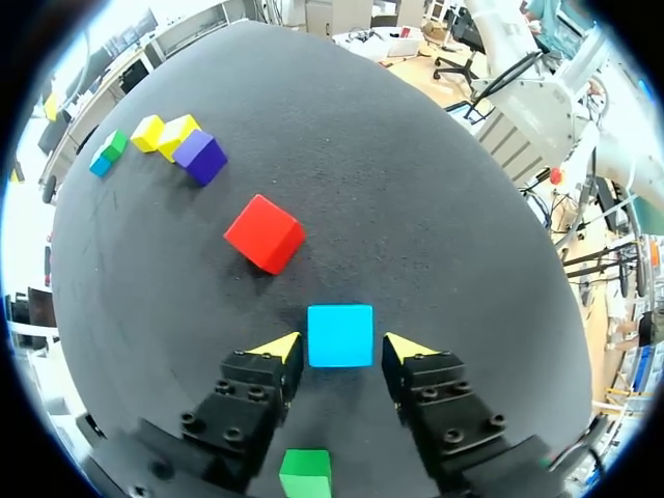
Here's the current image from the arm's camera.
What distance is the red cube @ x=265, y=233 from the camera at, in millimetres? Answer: 105
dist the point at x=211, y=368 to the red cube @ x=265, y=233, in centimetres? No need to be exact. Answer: 10
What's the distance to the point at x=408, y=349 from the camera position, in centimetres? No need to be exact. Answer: 9
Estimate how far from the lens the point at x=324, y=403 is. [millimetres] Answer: 115
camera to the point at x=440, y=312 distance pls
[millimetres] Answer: 128
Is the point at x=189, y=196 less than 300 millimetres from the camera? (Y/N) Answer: Y
